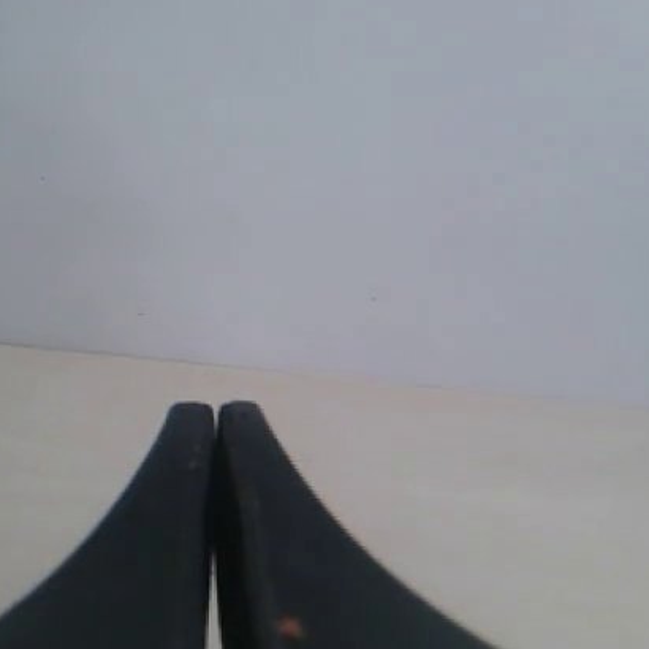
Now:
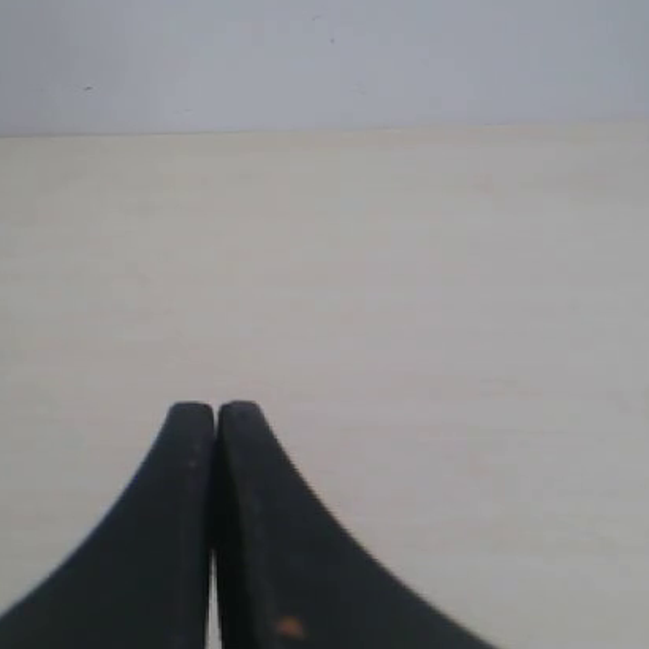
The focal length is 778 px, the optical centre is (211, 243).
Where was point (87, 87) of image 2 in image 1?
[141, 313]
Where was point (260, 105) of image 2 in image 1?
[301, 349]
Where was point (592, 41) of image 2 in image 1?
[625, 332]
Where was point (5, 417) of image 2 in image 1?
out of view
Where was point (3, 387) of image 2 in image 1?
hidden
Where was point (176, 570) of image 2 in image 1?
on the gripper
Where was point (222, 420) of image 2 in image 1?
on the gripper
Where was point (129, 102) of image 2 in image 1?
[177, 331]
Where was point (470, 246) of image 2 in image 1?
[504, 527]
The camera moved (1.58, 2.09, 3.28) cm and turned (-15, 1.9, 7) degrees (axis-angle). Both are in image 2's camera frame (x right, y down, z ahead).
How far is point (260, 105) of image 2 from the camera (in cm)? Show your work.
Same point in image 1: (301, 349)
Lens distortion: small
With the camera's turn undone = (301, 349) rotated by (15, -1.9, -7) degrees = (275, 134)
Parallax in y = 134 − 105 = 29 px
Pixels from centre = 134 − 243 = -109 px
Depth = (focal length × move down − pixels from centre × move ahead) / parallax = (778 × 2.09 − (-109) × 3.28) / 29 = (1626.02 − (-357.52)) / 29 = 1983.54 / 29 = 68.4 cm
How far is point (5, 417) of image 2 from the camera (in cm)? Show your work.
Same point in image 1: out of view, so can't triangulate
Depth by eye ≈ 40.1 cm
